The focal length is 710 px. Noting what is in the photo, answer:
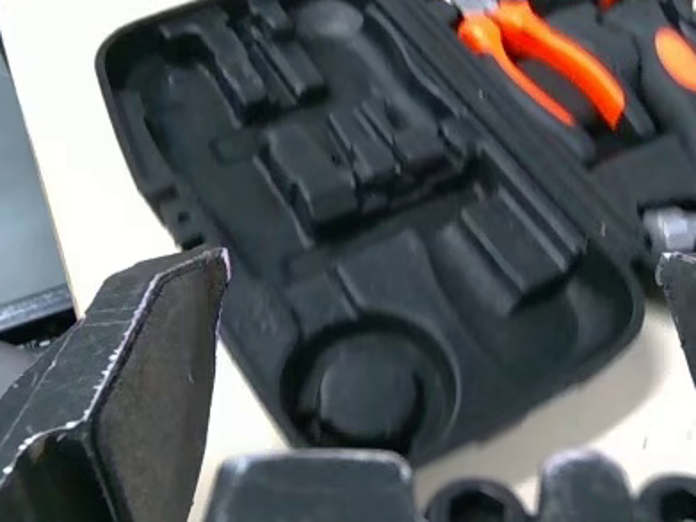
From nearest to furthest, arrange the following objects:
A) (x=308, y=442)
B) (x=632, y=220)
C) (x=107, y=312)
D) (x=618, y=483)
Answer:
(x=618, y=483) < (x=107, y=312) < (x=308, y=442) < (x=632, y=220)

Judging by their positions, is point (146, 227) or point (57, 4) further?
point (57, 4)

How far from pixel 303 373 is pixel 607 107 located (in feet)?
0.60

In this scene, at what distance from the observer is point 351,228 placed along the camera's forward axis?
285 mm

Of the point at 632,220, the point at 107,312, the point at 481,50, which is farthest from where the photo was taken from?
the point at 481,50

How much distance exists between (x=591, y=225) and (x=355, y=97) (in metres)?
0.12

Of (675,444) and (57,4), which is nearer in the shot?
(675,444)

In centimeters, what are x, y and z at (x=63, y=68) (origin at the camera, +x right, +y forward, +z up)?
(-13.9, 35.4, 9.5)

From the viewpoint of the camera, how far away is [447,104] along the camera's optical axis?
306 mm

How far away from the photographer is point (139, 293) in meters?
0.07

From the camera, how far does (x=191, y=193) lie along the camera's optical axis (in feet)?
0.90

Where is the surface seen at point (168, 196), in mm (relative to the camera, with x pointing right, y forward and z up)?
(-68, 275, 25)

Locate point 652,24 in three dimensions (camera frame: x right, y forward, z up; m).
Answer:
(0.149, 0.333, 0.116)

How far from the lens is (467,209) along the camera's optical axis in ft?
0.93

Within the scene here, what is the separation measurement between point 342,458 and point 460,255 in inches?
8.86

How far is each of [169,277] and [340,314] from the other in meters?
0.17

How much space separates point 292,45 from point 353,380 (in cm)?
17.9

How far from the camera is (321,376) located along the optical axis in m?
0.24

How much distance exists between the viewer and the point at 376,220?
11.29 inches

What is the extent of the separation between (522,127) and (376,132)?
62mm

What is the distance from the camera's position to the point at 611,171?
0.28m

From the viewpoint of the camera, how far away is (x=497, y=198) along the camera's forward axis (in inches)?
11.23
